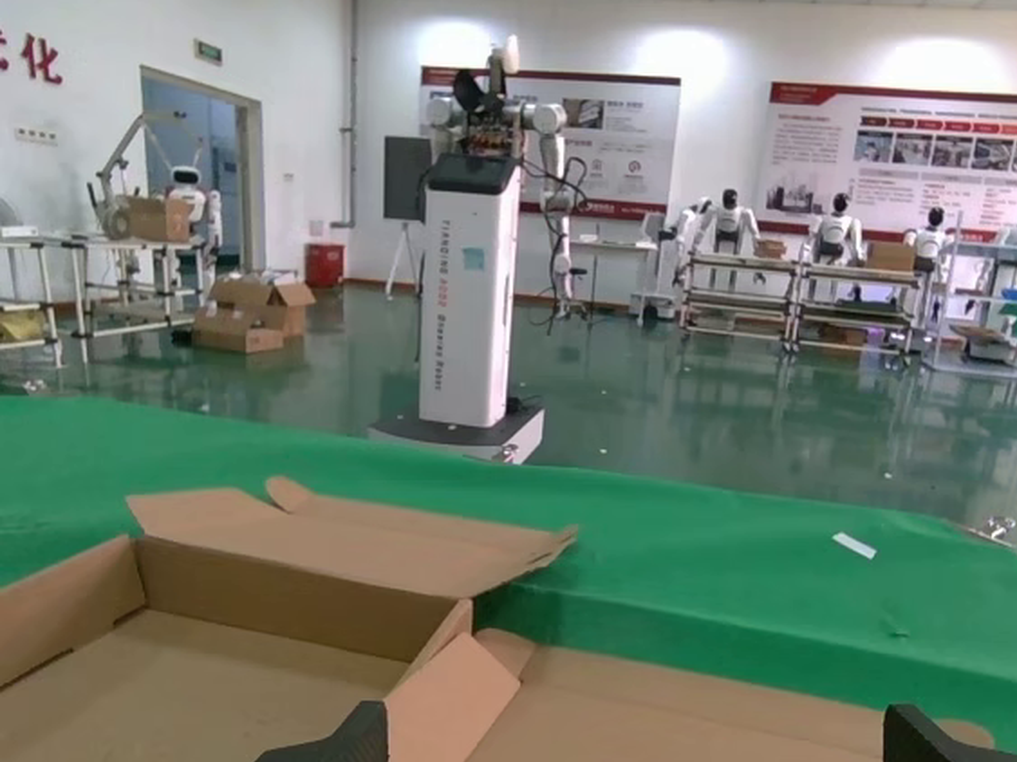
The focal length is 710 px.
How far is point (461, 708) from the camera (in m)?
0.371
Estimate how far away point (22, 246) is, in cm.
400.0
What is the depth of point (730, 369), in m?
5.088
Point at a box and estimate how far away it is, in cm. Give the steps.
Position in the image: (889, 255)
Endpoints: (869, 253), (912, 259)
Size in pixels = √((912 − 869)² + (259 − 253)²) = 43 px
Real size ≈ 33.4 cm
Depth = focal length × real size / size in pixels = 710 × 33.4 / 43 = 551.5 cm
